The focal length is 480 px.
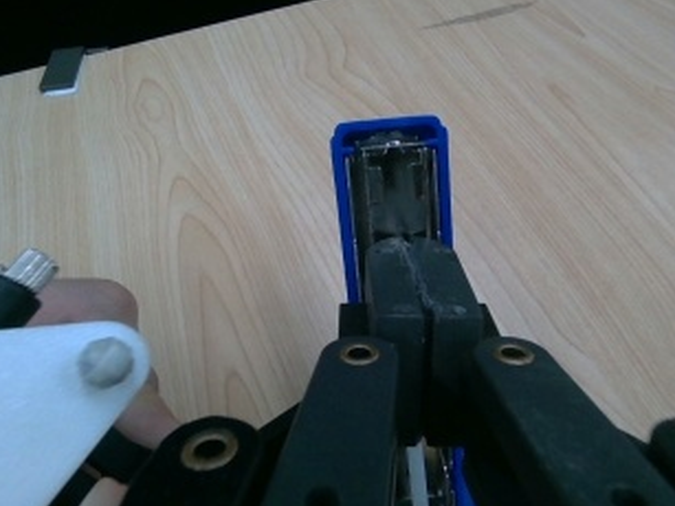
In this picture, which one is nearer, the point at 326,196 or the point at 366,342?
the point at 366,342

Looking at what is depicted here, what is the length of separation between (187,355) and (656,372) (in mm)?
184

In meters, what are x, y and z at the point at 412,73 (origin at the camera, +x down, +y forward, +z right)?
(-0.113, 0.298, 0.047)

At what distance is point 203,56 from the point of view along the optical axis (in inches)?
12.79

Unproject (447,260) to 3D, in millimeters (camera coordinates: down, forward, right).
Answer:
(1, 91, 21)

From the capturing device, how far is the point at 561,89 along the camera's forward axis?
0.916ft

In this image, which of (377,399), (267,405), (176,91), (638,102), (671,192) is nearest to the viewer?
(377,399)

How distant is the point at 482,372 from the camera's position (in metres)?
0.067

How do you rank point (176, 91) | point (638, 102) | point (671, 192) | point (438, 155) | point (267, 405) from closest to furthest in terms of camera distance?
point (438, 155), point (267, 405), point (671, 192), point (638, 102), point (176, 91)

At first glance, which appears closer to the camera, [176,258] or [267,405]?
[267,405]

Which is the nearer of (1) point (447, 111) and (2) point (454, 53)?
(1) point (447, 111)

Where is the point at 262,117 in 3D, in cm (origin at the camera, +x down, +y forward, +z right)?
(-7.9, 28.2, -4.3)

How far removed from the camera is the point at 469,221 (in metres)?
0.226

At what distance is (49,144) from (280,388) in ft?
0.677

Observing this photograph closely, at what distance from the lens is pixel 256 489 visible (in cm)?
5.5

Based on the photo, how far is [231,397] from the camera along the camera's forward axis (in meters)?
0.185

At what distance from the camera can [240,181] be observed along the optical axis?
9.95 inches

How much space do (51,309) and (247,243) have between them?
13.0cm

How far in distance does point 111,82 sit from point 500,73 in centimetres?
24.7

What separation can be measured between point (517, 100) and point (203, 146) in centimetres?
18.3

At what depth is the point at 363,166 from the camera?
10.4cm

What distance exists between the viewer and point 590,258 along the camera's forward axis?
8.18 inches

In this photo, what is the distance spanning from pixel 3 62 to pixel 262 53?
378mm
